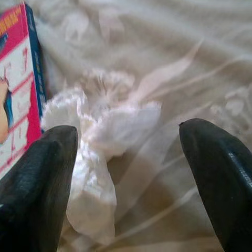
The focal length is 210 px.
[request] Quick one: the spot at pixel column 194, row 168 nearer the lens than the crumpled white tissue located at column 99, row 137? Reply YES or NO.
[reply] YES
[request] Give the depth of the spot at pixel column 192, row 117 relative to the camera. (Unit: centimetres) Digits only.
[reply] 13.8
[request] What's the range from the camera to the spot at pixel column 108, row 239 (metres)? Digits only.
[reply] 0.126
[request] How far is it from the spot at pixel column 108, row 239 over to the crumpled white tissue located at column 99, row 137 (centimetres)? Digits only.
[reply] 6.1
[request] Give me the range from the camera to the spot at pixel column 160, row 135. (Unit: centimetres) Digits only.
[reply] 13.9
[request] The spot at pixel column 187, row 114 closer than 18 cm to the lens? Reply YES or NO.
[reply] YES
